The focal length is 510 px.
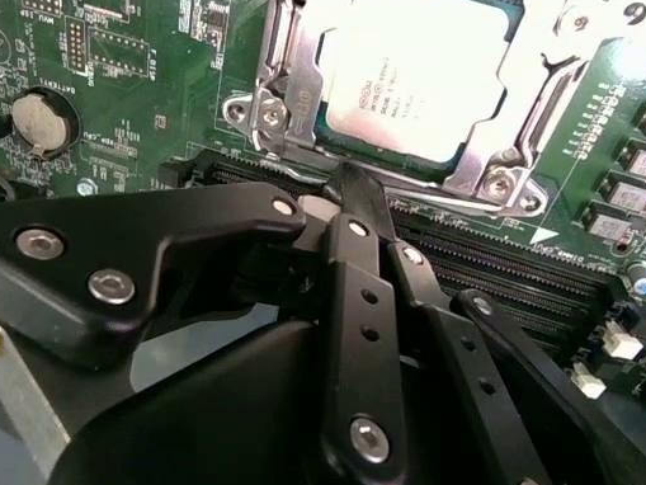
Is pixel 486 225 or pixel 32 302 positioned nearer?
pixel 32 302

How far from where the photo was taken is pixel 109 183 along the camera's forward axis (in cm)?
18.2

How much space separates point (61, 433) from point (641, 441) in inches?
7.34

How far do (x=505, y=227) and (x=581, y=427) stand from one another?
0.081 meters

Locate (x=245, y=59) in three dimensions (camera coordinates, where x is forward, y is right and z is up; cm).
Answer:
(14.6, -2.3, 5.4)

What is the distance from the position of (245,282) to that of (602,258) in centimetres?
11.6

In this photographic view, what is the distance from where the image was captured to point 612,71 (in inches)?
5.05

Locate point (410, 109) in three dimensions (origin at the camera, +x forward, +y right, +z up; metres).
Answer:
(0.137, 0.024, 0.036)

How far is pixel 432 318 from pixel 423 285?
16 mm

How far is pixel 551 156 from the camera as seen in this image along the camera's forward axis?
144 mm

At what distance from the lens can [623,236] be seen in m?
0.152

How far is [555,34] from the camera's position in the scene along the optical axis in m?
0.123

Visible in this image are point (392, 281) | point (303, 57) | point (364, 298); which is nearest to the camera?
point (364, 298)

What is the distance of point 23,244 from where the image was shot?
70 millimetres

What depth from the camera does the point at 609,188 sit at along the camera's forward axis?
0.142 metres

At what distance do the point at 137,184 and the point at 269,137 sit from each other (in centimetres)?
5.7

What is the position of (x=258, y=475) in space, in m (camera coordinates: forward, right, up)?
(0.062, -0.008, -0.028)

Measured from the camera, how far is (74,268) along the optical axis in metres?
0.070

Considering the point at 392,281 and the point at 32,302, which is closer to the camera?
the point at 32,302

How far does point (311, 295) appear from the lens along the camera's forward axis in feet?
0.349

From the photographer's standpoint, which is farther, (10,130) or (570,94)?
(10,130)

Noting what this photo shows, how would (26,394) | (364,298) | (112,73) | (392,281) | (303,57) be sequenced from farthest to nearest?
(112,73) → (303,57) → (392,281) → (364,298) → (26,394)
